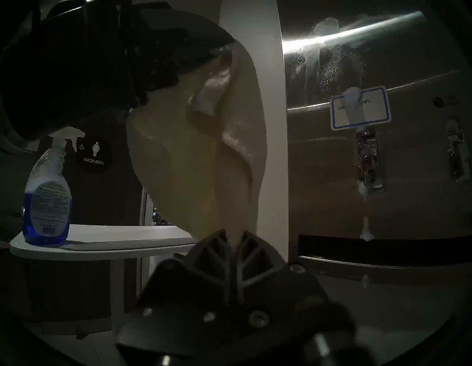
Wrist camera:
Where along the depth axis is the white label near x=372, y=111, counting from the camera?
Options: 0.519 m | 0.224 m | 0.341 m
0.224 m
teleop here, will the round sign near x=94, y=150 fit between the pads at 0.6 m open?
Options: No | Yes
Yes
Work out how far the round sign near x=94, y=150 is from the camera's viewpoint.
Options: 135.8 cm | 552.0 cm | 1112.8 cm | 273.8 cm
135.8 cm
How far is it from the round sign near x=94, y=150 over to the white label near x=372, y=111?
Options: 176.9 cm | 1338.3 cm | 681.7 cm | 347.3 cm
176.9 cm
